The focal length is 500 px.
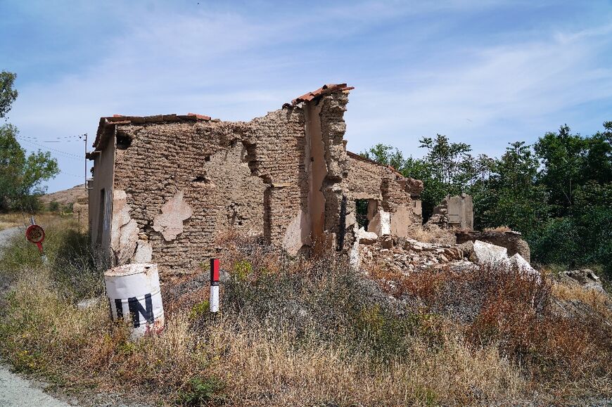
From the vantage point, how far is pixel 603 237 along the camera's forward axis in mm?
16562

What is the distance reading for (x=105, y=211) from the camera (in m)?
10.2

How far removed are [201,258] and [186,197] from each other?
120 cm

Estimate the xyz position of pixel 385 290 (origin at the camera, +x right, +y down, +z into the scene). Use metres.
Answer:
(1.39, 1.54, 8.74)

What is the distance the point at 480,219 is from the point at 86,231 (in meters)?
16.6

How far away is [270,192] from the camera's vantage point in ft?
33.0

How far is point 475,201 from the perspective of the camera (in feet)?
76.0

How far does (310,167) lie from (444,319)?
457 centimetres

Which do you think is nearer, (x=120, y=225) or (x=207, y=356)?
(x=207, y=356)

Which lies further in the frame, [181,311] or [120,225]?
[120,225]

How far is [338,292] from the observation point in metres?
7.84

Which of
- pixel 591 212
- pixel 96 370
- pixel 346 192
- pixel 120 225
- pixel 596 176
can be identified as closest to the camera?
pixel 96 370

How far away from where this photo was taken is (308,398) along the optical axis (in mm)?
5242

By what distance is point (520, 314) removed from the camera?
7684 millimetres

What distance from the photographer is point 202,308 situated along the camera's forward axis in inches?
276

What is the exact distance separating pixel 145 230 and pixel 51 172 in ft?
109

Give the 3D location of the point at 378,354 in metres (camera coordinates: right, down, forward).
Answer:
(0.92, 1.92, 6.30)

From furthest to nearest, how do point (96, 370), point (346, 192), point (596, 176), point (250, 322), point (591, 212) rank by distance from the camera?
point (596, 176) → point (591, 212) → point (346, 192) → point (250, 322) → point (96, 370)

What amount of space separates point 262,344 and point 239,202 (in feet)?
28.3

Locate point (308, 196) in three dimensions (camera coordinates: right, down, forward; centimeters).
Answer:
(5, -15, 1055)

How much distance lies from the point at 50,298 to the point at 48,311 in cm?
74

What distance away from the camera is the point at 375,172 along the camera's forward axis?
17.7 meters

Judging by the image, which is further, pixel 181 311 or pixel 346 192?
pixel 346 192
